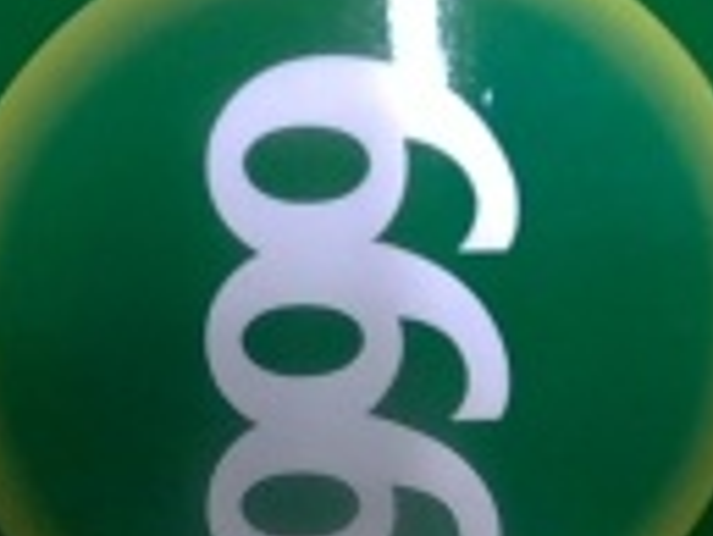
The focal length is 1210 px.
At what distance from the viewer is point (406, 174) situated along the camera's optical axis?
0.07 meters

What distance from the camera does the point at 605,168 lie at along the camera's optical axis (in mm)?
77

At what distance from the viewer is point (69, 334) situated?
0.08 meters

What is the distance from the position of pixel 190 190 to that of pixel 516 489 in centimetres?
2.9

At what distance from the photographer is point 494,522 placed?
0.08 m

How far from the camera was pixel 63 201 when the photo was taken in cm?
7.4

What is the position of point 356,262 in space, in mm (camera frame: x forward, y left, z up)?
(77, 0, 0)

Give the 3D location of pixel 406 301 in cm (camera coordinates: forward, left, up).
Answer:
(7.8, -0.3, -0.2)

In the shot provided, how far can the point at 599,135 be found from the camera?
0.250 ft

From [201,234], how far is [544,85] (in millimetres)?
23

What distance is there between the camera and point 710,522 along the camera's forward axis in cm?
8.6

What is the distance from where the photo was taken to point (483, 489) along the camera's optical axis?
0.270ft

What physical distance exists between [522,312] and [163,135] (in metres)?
0.03

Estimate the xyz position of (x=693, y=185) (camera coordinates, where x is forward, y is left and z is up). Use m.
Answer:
(0.078, -0.021, 0.005)

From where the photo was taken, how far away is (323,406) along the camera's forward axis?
0.08m
